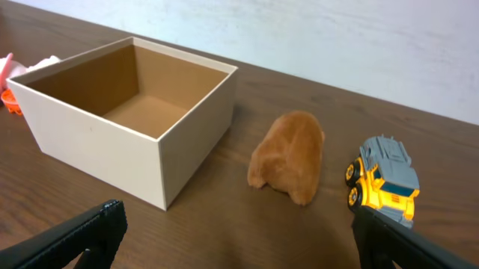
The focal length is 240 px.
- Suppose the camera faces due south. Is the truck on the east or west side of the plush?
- West.
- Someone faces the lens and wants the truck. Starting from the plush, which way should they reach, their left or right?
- Left.
